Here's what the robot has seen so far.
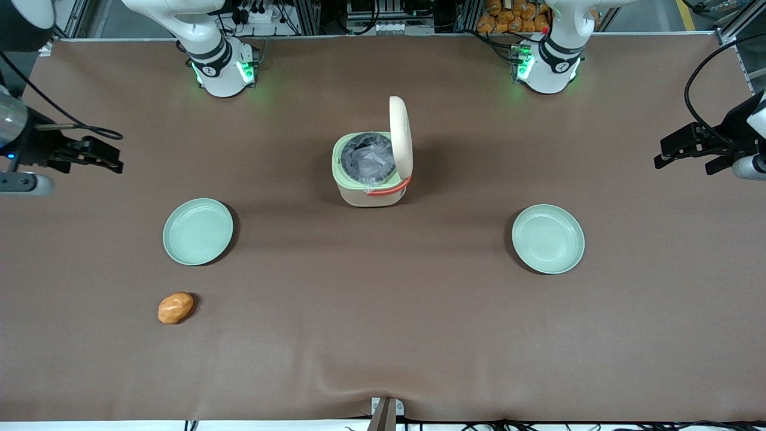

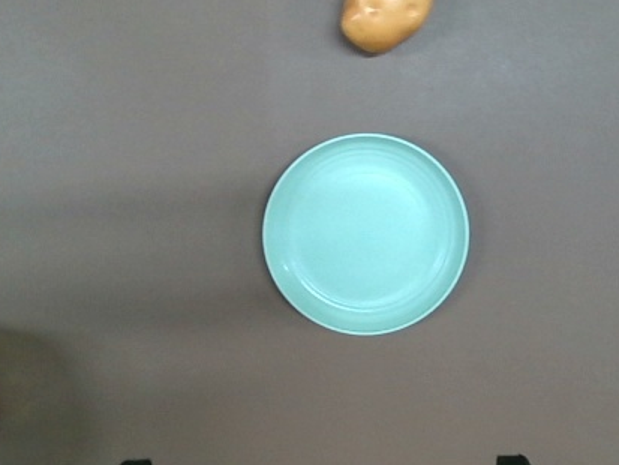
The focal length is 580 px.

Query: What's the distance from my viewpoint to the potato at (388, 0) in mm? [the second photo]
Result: around 489 millimeters
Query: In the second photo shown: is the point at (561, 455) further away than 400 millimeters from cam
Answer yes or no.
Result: yes
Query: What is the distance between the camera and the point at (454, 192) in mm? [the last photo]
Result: around 544 millimeters
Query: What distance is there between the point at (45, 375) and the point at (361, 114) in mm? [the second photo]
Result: around 429 millimeters
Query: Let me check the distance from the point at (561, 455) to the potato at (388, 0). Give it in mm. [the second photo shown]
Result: around 506 millimeters
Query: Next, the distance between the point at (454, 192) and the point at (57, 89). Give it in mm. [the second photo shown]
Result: around 390 millimeters
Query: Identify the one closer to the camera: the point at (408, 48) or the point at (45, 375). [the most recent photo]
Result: the point at (408, 48)
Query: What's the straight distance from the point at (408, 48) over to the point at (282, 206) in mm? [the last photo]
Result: around 191 millimeters
